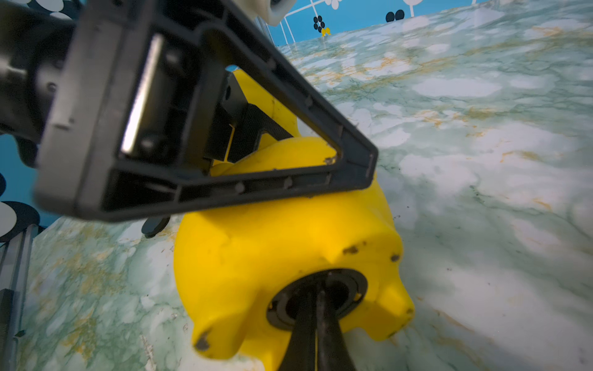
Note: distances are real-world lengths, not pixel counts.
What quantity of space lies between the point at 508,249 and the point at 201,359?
0.209m

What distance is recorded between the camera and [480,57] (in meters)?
0.255

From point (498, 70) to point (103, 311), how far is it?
0.472m

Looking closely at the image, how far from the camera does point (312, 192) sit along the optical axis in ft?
0.244

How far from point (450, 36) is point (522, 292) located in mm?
348

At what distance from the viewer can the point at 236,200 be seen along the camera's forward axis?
0.222 feet

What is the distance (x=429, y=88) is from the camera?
24.9cm

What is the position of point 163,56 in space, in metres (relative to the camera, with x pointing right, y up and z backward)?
(-0.038, 0.031, -0.054)

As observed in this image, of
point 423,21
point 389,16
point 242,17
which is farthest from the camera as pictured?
point 389,16

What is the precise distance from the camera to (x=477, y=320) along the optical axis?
0.109 meters

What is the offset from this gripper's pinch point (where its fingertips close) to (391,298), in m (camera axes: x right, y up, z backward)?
(0.038, 0.001, 0.000)

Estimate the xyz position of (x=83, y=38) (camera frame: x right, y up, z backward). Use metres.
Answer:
(-0.052, 0.031, -0.048)

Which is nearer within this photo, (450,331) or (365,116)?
(450,331)

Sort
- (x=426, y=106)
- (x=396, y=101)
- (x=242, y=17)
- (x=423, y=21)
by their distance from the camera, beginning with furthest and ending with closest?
(x=423, y=21) > (x=396, y=101) > (x=426, y=106) > (x=242, y=17)

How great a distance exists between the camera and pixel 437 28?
34.8cm

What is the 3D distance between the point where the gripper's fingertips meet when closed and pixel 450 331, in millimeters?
80

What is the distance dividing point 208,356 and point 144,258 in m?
0.214

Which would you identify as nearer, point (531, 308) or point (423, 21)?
point (531, 308)

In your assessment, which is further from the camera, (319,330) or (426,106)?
(426,106)

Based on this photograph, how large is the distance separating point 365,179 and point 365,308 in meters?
0.061

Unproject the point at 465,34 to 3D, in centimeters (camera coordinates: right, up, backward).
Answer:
(23.0, 20.1, -30.3)

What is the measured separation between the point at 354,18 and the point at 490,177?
0.501m

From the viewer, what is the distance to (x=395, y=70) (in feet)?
1.004

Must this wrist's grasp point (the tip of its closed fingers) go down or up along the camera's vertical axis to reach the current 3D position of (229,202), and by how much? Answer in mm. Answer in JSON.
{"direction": "up", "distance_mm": 44}

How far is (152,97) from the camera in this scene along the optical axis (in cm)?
5.5

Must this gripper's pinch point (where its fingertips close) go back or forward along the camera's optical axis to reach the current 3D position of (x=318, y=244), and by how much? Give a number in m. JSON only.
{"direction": "back", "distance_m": 0.025}

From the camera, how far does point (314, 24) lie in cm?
56.1
